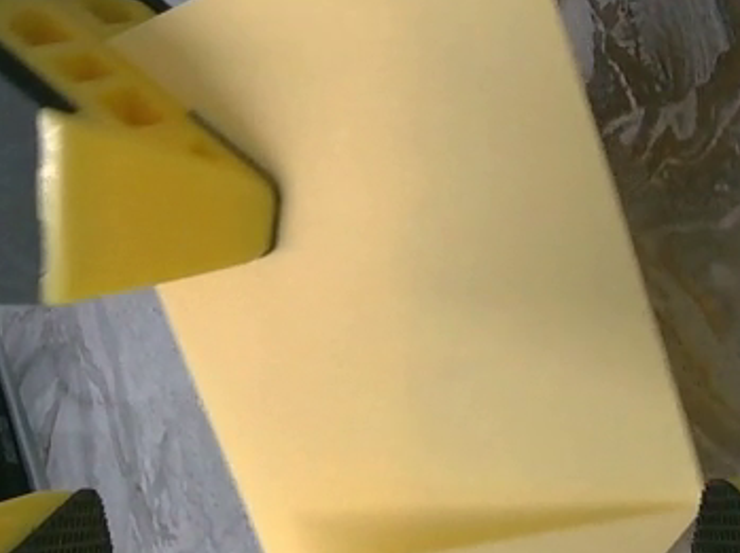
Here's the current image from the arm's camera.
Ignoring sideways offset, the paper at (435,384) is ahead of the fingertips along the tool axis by 1.7 inches.
